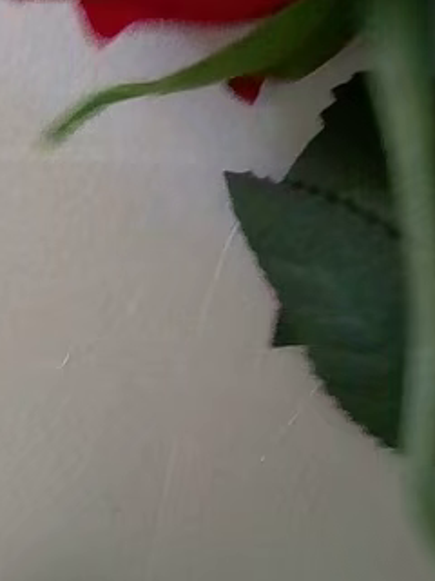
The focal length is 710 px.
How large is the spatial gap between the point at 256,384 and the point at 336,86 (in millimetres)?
48

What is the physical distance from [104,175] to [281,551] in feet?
0.22

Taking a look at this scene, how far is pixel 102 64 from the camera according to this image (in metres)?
0.11

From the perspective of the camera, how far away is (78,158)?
0.363 ft

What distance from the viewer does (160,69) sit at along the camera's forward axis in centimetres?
10.9

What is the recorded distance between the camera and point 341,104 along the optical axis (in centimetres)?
9.9

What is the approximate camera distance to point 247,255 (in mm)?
112

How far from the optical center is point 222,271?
0.11 m

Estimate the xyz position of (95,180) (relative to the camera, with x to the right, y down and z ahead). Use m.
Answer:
(-0.018, -0.017, 0.111)

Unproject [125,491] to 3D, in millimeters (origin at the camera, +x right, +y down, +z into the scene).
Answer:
(-14, 32, 115)

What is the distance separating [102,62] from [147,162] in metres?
0.02

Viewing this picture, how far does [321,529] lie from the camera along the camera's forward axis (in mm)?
116

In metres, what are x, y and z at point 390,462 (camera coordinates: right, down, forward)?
(0.029, 0.028, 0.115)

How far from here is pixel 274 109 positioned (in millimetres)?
110

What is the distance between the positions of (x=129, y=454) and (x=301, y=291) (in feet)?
0.13

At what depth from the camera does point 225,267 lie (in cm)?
11.2
